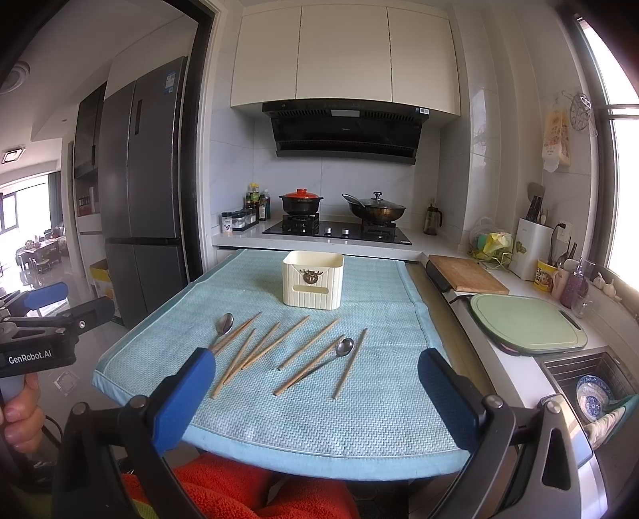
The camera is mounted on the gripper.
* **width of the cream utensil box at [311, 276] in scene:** 15.8 cm
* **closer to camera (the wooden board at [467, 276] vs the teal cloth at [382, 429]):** The teal cloth
